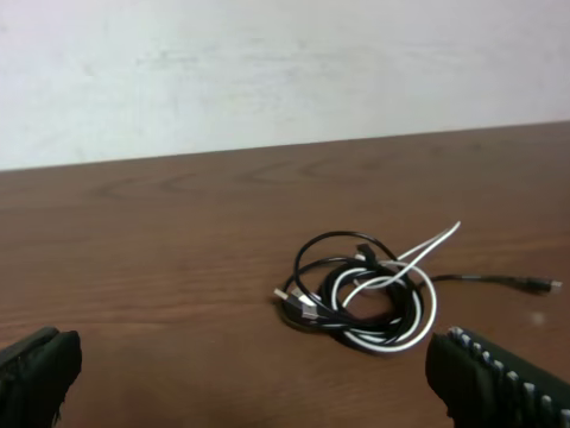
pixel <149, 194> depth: 490 millimeters.
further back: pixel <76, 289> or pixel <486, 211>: Pixel <486, 211>.
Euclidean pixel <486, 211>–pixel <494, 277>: 143 millimeters.
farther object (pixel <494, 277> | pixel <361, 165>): Pixel <361, 165>.
